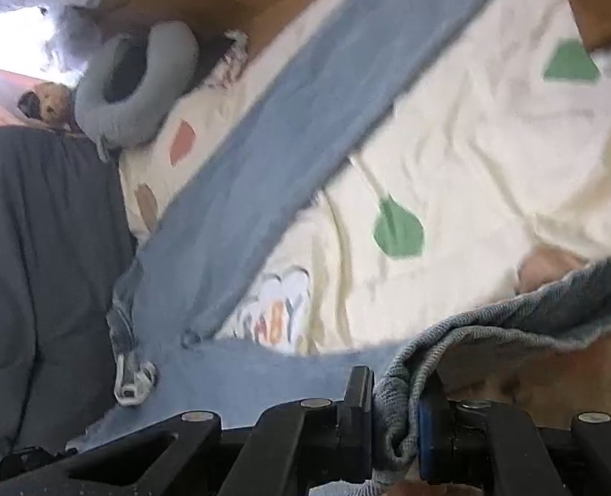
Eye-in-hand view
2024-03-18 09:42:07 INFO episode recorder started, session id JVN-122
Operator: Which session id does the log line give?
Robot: The session id is JVN-122.
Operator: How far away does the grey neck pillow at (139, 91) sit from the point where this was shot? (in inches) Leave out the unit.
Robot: 37.0
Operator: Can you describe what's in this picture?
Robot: A black gripper holds part of a pair of blue jeans spread over a cream bed sheet with coloured shapes, with a grey neck pillow and a plush toy near the top left.
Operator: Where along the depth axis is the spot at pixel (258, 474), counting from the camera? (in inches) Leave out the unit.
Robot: 2.8
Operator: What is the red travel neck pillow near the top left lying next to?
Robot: The neck pillow is grey rather than red, and it lies next to a small brown plush toy.
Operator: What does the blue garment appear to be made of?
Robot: It appears to be made of denim.
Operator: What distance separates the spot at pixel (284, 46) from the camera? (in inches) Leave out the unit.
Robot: 29.9
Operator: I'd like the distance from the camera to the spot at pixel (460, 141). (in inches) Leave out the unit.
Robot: 16.9
